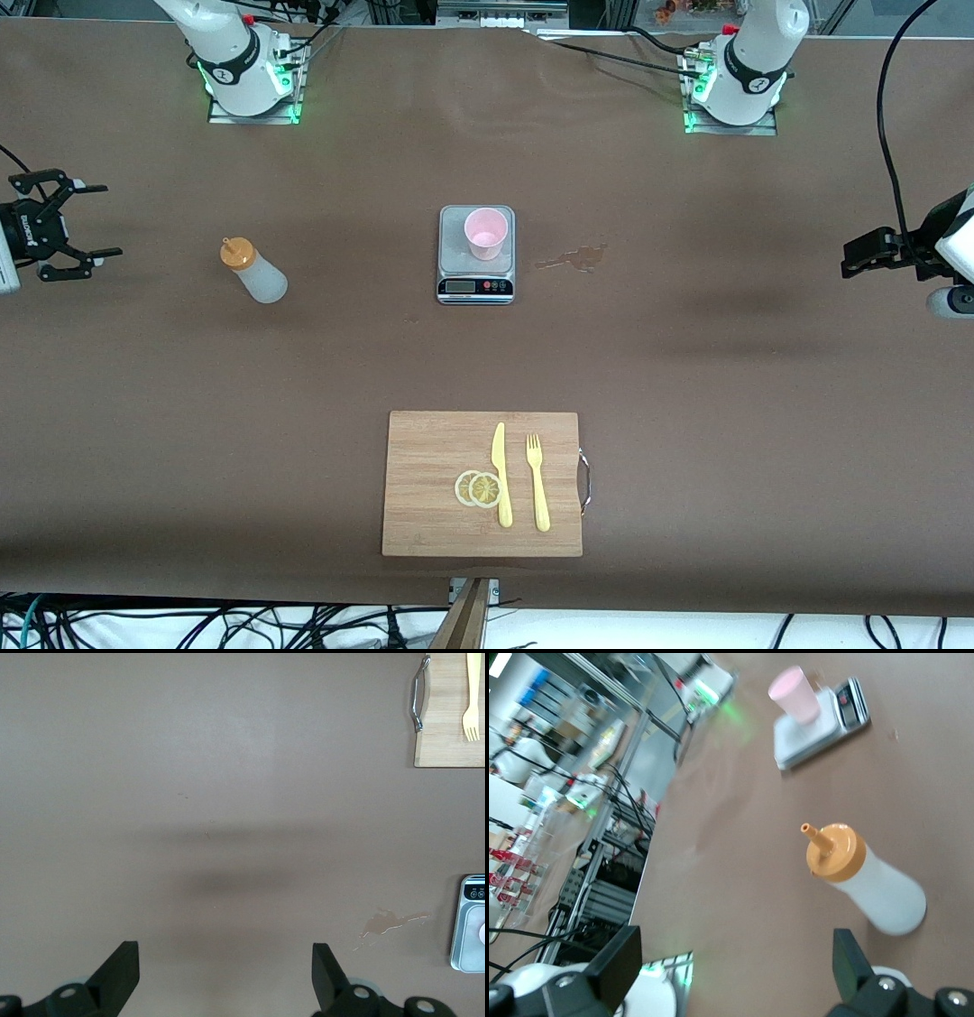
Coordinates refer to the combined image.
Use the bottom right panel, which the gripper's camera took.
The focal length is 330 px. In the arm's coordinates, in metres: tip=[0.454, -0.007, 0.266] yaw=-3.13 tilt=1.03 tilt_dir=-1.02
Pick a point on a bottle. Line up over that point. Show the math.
Bottle: at (865, 878)
Going straight down, the gripper lands at: (927, 1009)
Offset right in the image ≈ 0.015 m (measured parallel to the ground, though from here the point appears left of the landing spot)
Offset up in the image ≈ 0.090 m
Image right, in the arm's axes = (cos(yaw), sin(yaw)) = (cos(-3.13), sin(-3.13)) = (-1.000, -0.012)
Image up, in the arm's axes = (-sin(yaw), cos(yaw)) = (0.012, -1.000)
Move = offset right * image right + offset up * image up = 0.015 * (-1.000, -0.012) + 0.090 * (0.012, -1.000) = (-0.014, -0.090) m
Goal = tip + move = (0.454, -0.007) + (-0.014, -0.090) = (0.440, -0.097) m
Length of the move = sqrt((-0.014)^2 + (-0.090)^2) = 0.091 m
Lined up before moving (within 0.02 m)? 0.091 >= 0.02, so no
